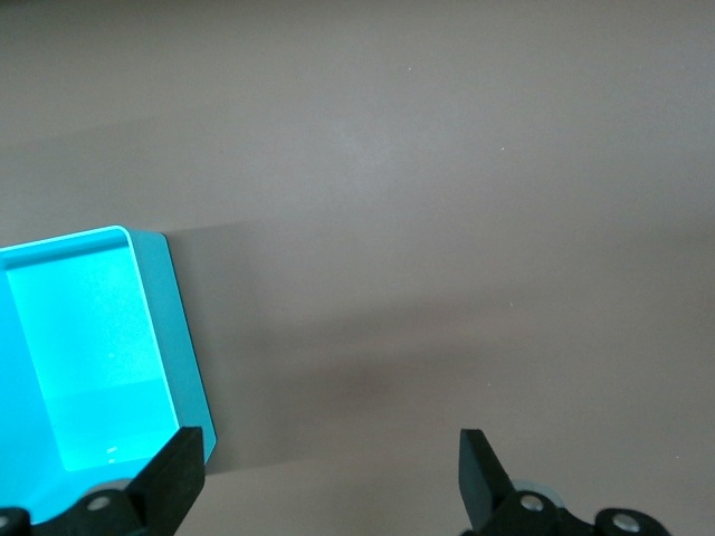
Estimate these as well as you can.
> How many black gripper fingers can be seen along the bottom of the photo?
Two gripper fingers
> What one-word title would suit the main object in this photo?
Container
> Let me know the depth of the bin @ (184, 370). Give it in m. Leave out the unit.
0.536
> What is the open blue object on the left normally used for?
Holding or storing things
